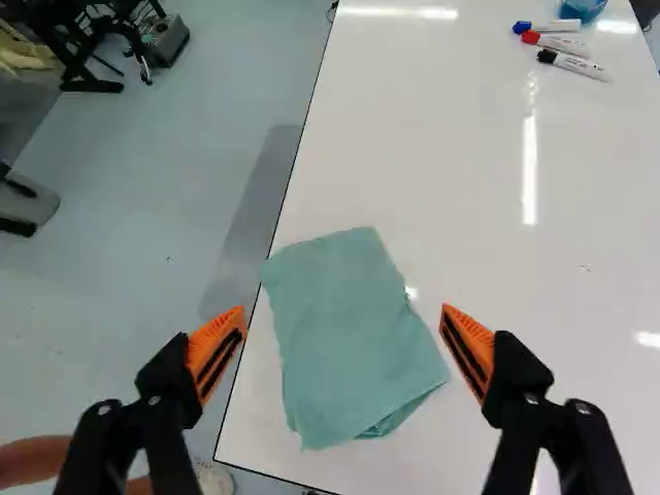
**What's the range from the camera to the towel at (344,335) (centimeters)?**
Roughly 28.5 cm from the viewpoint.

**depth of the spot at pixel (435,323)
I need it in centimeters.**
The camera is 29.2 cm from the spot at pixel (435,323).

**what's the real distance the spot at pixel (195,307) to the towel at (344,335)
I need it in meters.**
About 1.106 m.

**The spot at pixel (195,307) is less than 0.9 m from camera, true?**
No

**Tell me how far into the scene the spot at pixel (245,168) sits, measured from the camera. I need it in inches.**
Depth: 53.7 in.

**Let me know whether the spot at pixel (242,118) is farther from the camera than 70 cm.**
Yes

